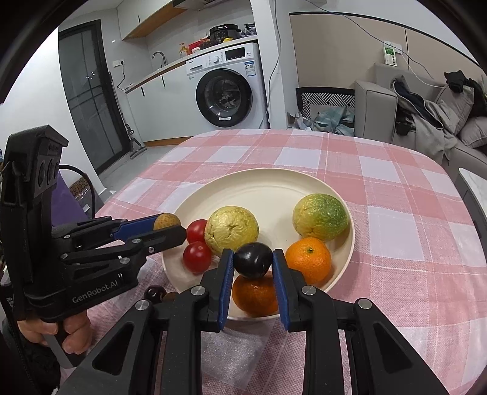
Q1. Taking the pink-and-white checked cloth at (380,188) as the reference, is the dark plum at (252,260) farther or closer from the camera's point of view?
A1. closer

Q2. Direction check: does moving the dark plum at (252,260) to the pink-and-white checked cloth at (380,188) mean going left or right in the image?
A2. right

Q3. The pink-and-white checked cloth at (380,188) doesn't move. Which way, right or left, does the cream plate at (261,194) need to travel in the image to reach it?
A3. right

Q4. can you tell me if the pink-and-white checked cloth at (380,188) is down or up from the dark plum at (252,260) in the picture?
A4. up

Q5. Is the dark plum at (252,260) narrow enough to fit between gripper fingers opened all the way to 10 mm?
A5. No

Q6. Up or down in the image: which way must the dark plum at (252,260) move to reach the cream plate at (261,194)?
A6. up

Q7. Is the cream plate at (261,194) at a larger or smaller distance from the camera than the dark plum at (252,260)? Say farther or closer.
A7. farther

